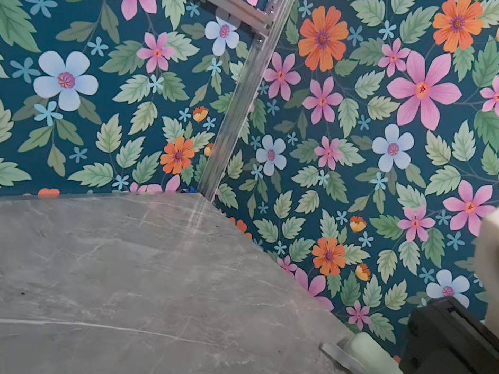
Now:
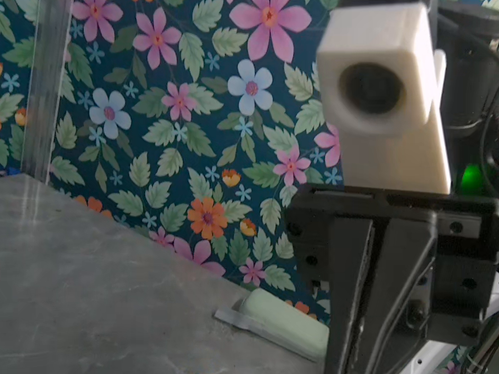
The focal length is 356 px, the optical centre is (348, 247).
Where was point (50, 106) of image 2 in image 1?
[229, 144]
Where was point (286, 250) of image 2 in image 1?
[394, 302]
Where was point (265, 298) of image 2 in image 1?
[368, 343]
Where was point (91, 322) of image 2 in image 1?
[227, 325]
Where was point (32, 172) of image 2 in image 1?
[204, 193]
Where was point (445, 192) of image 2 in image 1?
moved
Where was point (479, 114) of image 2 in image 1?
moved
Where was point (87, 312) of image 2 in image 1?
[225, 315]
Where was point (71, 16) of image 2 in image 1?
[262, 78]
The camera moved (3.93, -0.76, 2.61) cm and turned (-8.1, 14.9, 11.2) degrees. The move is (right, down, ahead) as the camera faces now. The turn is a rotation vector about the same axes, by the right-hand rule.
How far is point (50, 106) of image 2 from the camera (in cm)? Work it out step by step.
In image 1: (229, 144)
Lens distortion: small, but non-square pixels can throw off triangulation
Estimated depth ≈ 70.7 cm
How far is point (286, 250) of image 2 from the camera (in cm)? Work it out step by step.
In image 1: (394, 302)
Lens distortion: small
With the camera's turn undone = (394, 302) rotated by (8.1, -14.9, -11.2) degrees = (306, 250)
Shift in x = 306 - 286 = 20 px
Pixels from centre = 306 - 348 = -42 px
Depth = (focal length · move right - pixels from centre · move ahead) / shift = (356 · 3.93 - (-42) · 2.61) / 20 = (1399.08 - (-109.62)) / 20 = 1508.7 / 20 = 75.4 cm
